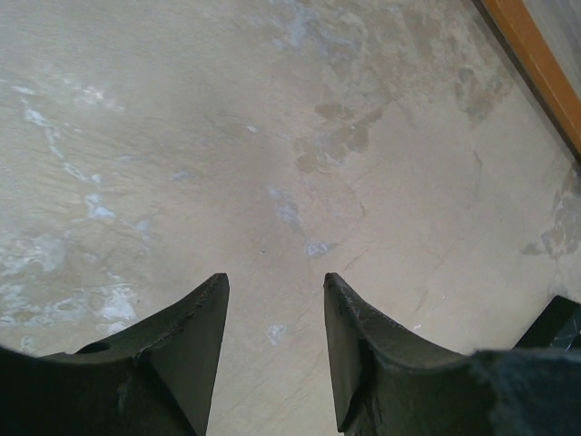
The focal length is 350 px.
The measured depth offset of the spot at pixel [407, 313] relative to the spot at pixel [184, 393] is 8.9 inches.
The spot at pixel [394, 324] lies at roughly 3.6 inches from the camera.
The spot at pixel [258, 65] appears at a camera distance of 8.3 inches.
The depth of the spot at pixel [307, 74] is 8.8 inches.
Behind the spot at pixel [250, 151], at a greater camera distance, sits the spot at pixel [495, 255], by 4.6 inches.
